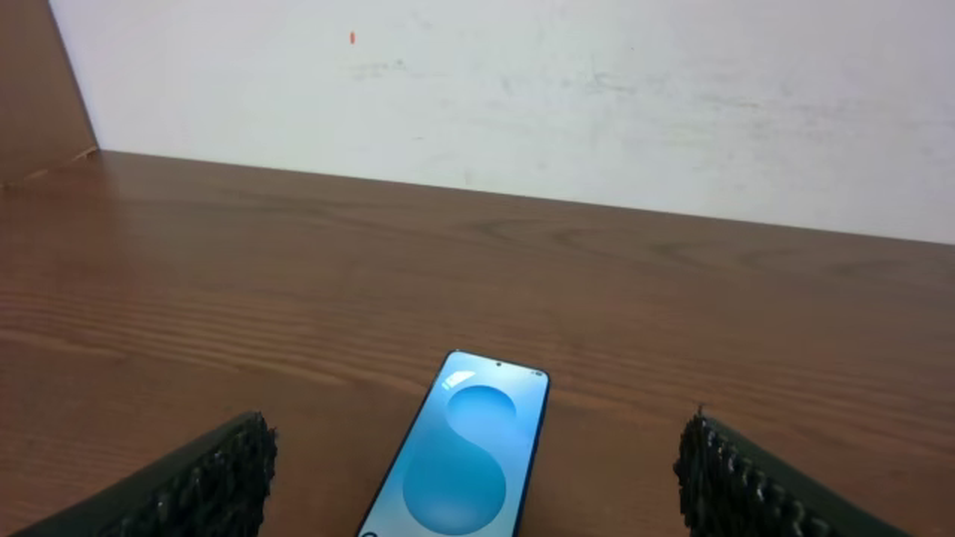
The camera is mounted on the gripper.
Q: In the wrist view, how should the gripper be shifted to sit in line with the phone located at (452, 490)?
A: left by 1.4 cm / down by 14.8 cm
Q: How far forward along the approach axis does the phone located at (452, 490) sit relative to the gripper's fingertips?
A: around 11.0 cm
